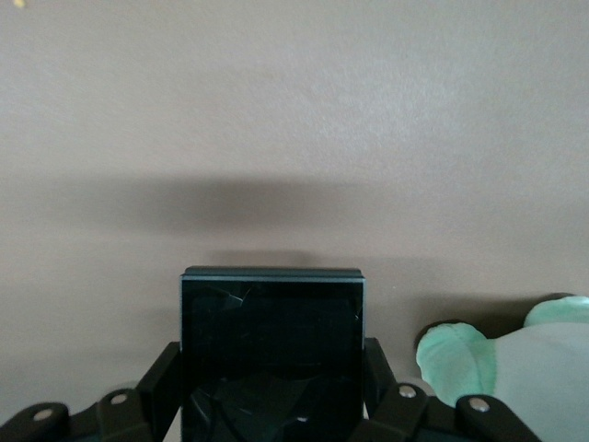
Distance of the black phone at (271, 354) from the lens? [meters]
Somewhere near 0.133 m.
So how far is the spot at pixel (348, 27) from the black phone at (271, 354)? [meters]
Roughly 0.158 m.
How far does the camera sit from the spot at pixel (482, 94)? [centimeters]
Estimated at 18.1 cm.
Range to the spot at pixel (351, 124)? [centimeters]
The camera is 18.6 cm from the spot at pixel (351, 124).
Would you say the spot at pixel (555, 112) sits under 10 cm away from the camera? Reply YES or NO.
NO.
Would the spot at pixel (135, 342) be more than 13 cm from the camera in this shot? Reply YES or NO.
YES.
